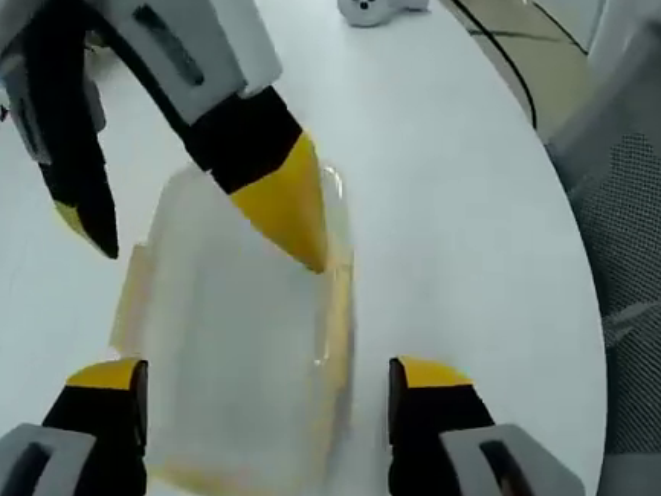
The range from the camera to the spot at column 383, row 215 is 0.234 meters.
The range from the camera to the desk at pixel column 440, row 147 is 0.255 meters.
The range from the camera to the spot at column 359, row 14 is 0.331 meters.
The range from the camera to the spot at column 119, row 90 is 0.356 meters.
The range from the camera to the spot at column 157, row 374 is 0.197 meters.
